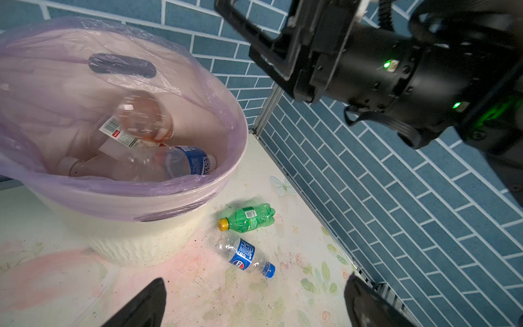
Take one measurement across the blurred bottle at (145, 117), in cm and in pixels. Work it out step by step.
Real size ≈ 7.6 cm
Edges: (133, 136), (158, 99)
Size in pixels = √((158 - 133)² + (136 - 99)²) = 45 px
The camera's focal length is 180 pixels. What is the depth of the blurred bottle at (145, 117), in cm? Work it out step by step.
Distance from the camera = focal length · real size / size in pixels = 180 · 7.6 / 45 = 30.4 cm
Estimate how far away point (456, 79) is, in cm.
11.8
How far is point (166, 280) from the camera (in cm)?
38.3
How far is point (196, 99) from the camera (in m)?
0.330
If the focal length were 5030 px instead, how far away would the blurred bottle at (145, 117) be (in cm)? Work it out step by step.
Distance from the camera = focal length · real size / size in pixels = 5030 · 7.6 / 45 = 849.5 cm
